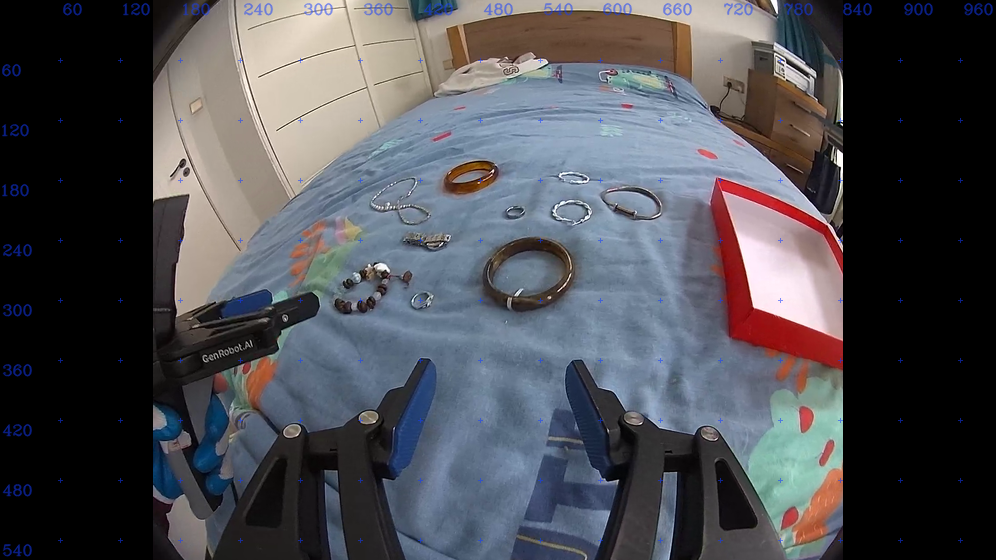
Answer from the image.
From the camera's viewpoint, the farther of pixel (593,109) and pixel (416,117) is pixel (416,117).
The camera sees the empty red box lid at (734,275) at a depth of 15.7 cm.
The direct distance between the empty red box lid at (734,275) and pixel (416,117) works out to 102.3 cm.
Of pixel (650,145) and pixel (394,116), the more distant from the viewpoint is pixel (394,116).
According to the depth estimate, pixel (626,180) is 30.1 cm from the camera.
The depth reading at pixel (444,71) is 159.5 cm.
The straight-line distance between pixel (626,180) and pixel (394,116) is 165.7 cm.
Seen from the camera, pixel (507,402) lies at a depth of 15.6 cm.
